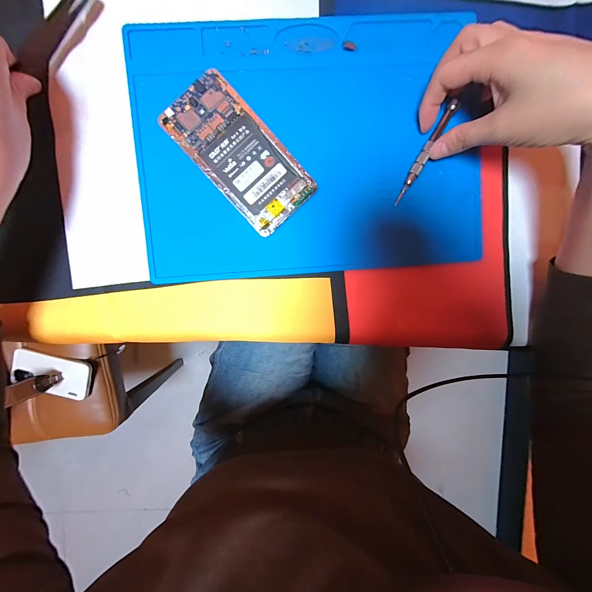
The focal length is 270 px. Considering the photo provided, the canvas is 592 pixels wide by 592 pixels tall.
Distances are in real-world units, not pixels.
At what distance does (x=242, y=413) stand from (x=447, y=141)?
0.43 m

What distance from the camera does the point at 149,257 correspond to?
0.818ft

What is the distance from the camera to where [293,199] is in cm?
24.9

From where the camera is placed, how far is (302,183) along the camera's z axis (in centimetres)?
24.7

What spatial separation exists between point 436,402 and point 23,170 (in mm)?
1223

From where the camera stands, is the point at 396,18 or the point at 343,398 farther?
the point at 343,398

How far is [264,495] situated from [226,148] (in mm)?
293

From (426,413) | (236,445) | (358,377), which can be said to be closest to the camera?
(236,445)

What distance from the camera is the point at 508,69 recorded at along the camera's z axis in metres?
0.18

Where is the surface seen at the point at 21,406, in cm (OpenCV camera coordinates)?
(-56.6, 22.8, 54.9)

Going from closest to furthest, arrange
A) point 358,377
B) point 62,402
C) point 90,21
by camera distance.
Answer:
point 90,21, point 358,377, point 62,402

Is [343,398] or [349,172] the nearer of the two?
[349,172]

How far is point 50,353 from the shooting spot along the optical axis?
1.769ft

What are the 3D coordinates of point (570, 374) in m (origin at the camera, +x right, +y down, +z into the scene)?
(0.254, 0.072, 0.247)

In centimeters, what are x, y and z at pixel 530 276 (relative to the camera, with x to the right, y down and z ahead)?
(23.8, -2.0, 27.0)

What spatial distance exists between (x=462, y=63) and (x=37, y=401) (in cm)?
84.7

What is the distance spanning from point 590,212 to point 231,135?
0.29 meters

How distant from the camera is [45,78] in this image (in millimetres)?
235

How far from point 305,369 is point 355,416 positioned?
0.11 meters

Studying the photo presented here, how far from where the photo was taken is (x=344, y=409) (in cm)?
41.1

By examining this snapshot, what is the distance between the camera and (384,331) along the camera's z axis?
272mm

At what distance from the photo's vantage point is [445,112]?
0.816 feet
